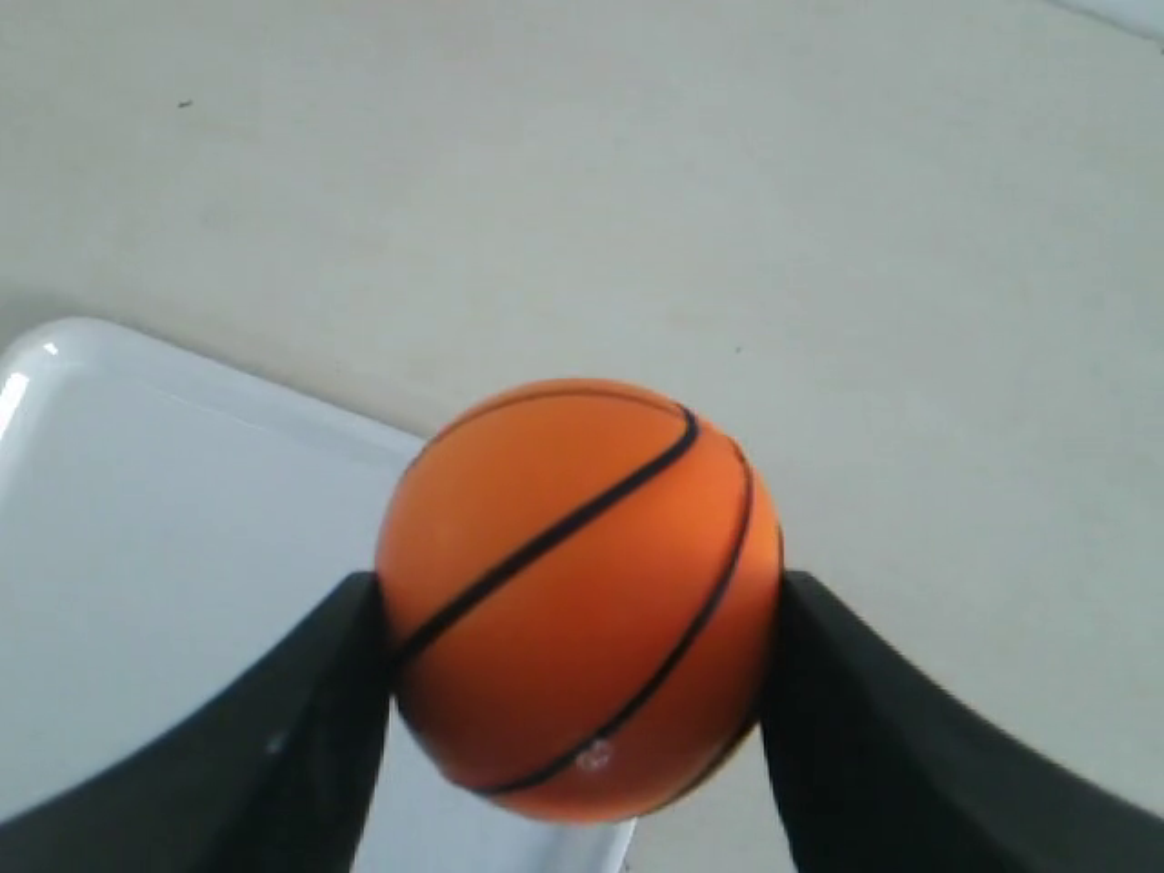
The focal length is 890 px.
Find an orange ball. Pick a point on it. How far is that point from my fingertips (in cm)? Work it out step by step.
Where the fingertips would meet: pixel (575, 637), depth ≈ 12.0 cm
Orange ball: pixel (579, 550), depth ≈ 9.9 cm
Ahead = object depth - fingertip depth = 9.9 - 12.0 = -2.1 cm
Right of the fingertips ≈ 0.1 cm
Down from the fingertips ≈ -1.5 cm
Distance = √(ahead² + right² + down²) = √((-2.1)² + 0.1² + (-1.5)²) = 2.6 cm
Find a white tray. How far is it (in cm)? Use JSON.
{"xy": [188, 501], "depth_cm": 32.0}
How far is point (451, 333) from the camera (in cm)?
33.2
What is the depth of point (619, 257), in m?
0.337
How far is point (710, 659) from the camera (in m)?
0.101
